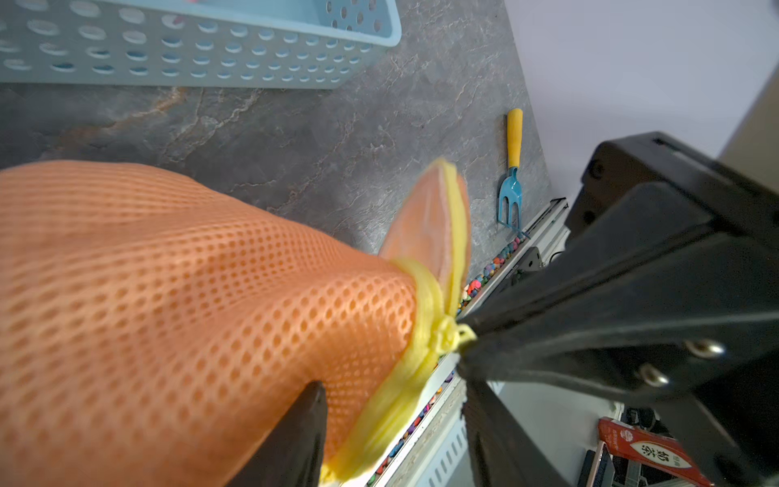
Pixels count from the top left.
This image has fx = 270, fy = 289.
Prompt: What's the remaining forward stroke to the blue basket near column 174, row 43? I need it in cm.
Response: Around 11.0 centimetres

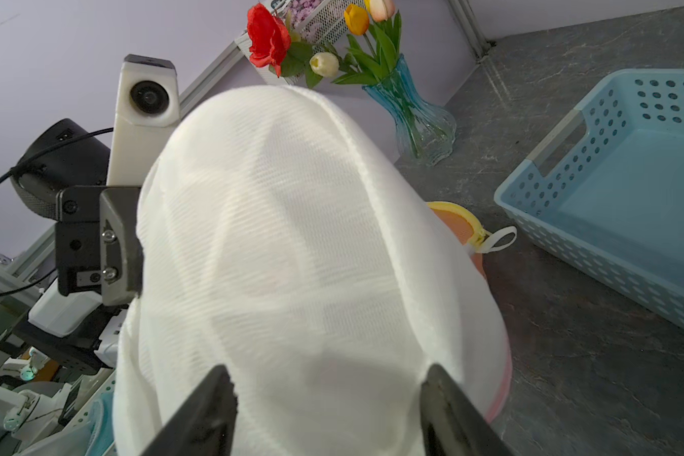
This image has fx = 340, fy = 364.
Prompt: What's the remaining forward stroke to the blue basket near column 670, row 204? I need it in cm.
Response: Around 25.0 centimetres

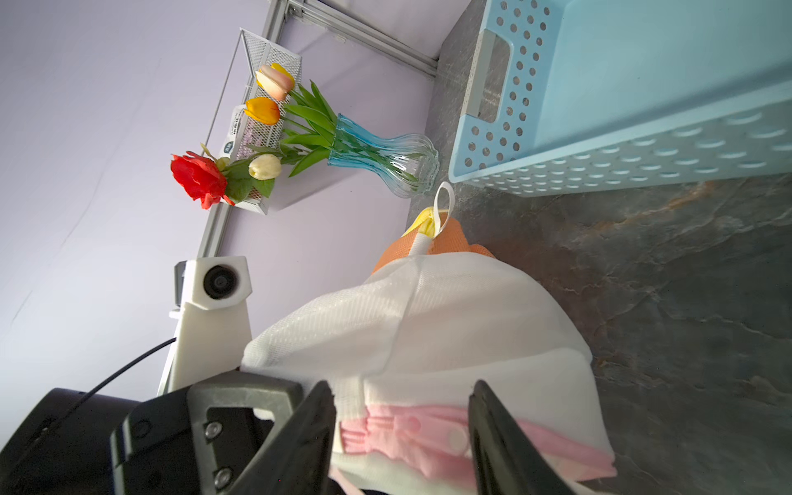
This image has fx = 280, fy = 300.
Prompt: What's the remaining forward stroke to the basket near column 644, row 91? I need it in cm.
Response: Around 15.4 centimetres

